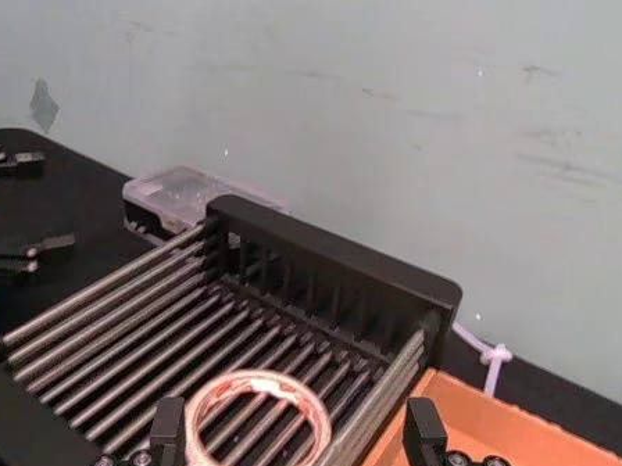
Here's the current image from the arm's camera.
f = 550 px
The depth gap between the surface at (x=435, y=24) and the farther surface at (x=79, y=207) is 19.7 cm.
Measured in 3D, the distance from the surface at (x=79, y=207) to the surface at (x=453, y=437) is 45.5 cm.
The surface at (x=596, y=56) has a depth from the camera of 35.3 cm.
